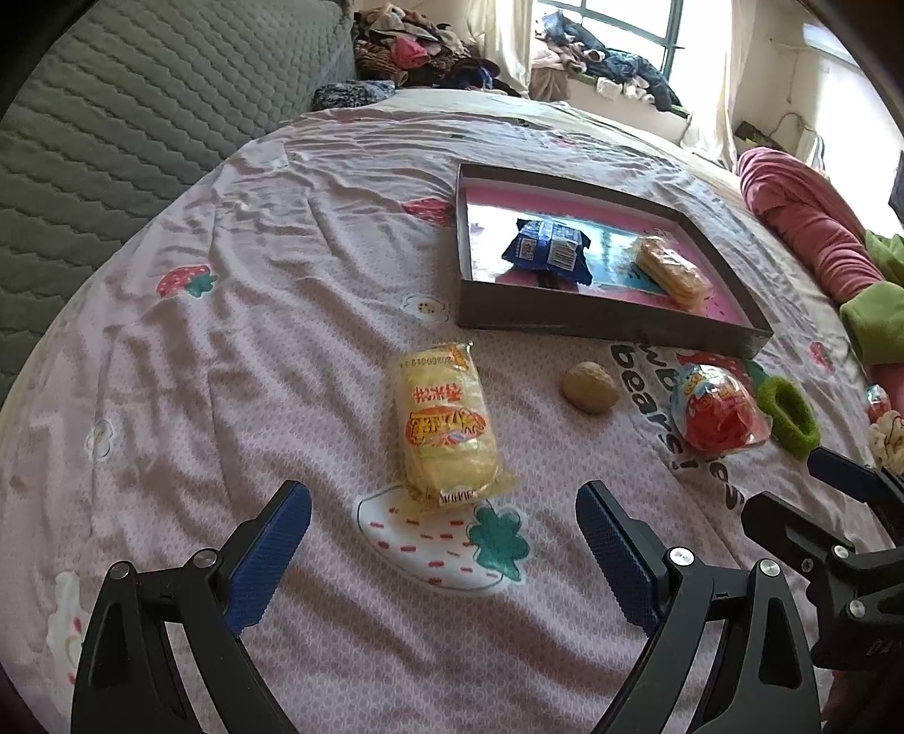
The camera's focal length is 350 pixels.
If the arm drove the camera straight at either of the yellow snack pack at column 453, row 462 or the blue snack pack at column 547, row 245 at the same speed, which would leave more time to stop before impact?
the blue snack pack
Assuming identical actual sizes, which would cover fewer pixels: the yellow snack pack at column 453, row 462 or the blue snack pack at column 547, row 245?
the blue snack pack
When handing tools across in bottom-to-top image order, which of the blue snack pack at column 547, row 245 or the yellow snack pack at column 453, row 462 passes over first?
the yellow snack pack
